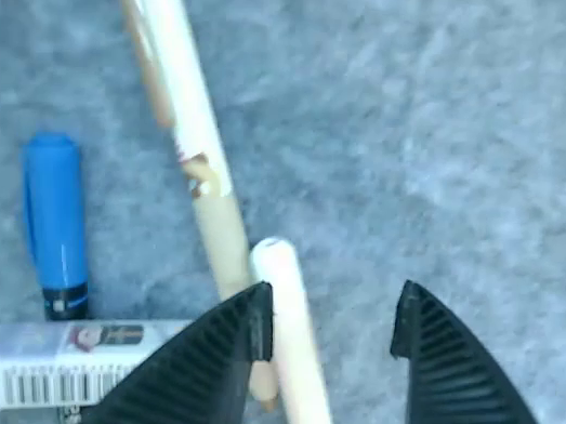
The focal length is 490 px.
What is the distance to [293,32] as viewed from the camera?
0.373 feet

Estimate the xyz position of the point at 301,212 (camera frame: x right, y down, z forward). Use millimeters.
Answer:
(5, 0, 129)

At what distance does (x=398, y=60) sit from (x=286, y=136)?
0.033 m

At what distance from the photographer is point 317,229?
130mm

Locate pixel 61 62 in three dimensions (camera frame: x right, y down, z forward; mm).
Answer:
(-54, -37, 122)

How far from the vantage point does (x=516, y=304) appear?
0.131 metres

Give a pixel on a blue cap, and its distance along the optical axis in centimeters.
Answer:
(53, 222), 12.7 centimeters

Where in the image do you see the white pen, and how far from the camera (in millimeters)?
(293,347), 131 millimeters

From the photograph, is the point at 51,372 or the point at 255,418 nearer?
the point at 51,372

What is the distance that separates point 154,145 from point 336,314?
6.7 centimetres

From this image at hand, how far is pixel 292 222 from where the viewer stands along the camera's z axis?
0.426 feet

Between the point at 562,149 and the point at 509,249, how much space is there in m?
0.028

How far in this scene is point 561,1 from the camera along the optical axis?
0.348 ft

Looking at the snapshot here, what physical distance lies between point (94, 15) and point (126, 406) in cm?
8.7

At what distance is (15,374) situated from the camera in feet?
0.399

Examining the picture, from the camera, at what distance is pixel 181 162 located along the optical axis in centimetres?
12.1

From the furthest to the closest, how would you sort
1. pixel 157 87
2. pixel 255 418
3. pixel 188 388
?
pixel 255 418 → pixel 157 87 → pixel 188 388

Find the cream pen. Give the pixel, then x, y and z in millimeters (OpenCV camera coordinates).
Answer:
(182,120), at (-24, -21, 116)

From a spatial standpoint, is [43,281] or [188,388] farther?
[43,281]

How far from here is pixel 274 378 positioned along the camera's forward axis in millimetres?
140
